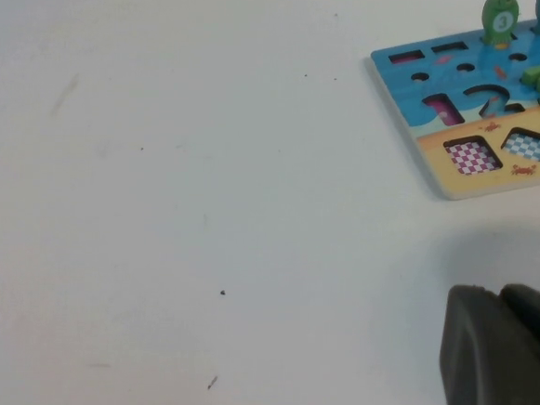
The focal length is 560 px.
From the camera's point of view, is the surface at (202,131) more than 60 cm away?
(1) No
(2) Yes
1
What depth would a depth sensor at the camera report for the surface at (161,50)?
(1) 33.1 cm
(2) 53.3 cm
2
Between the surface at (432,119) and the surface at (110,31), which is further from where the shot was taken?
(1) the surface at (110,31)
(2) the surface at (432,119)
1
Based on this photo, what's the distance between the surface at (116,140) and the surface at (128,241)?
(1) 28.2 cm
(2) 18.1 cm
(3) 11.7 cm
3
